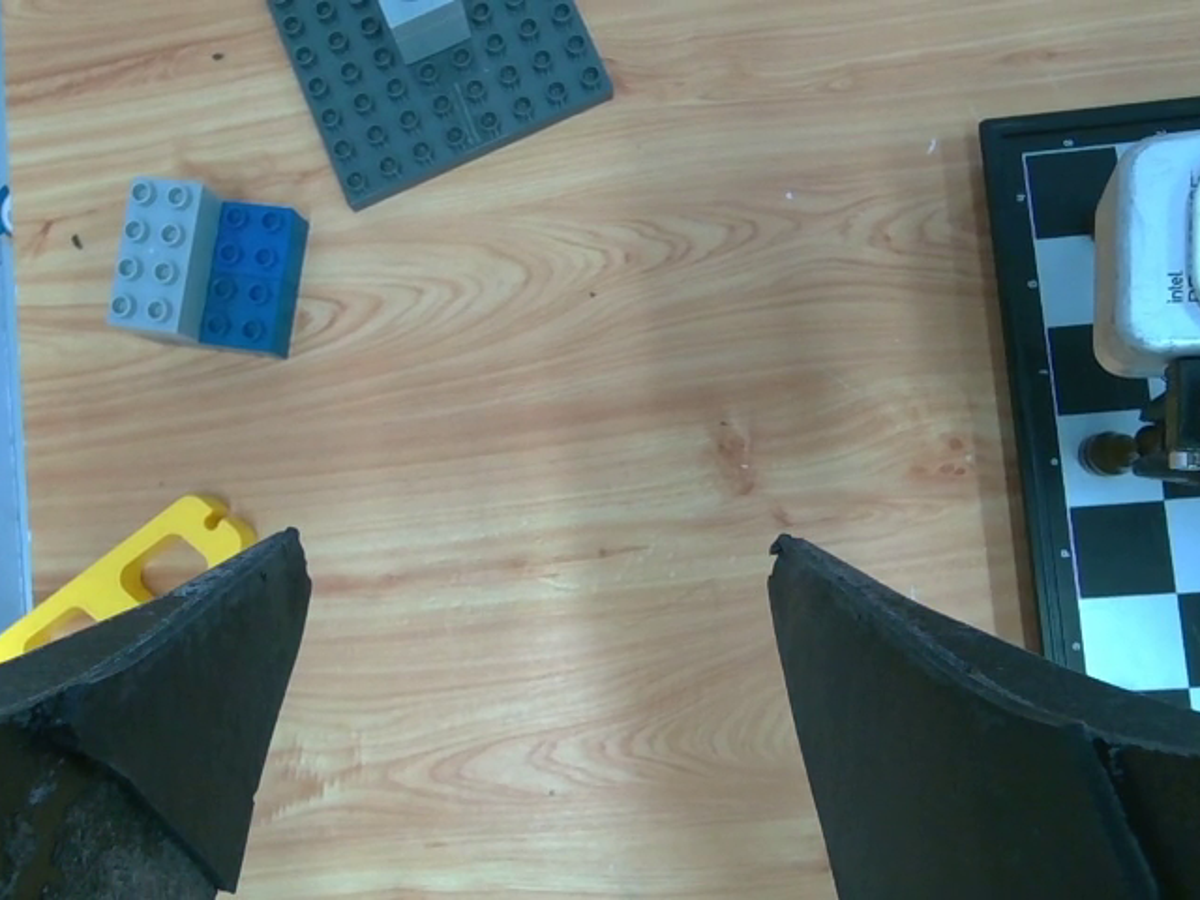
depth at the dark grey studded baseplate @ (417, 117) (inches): 14.0
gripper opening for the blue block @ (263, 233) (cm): 3.7
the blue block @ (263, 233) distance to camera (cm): 35.1
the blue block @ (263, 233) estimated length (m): 0.063
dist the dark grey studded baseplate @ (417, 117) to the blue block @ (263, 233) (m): 0.084
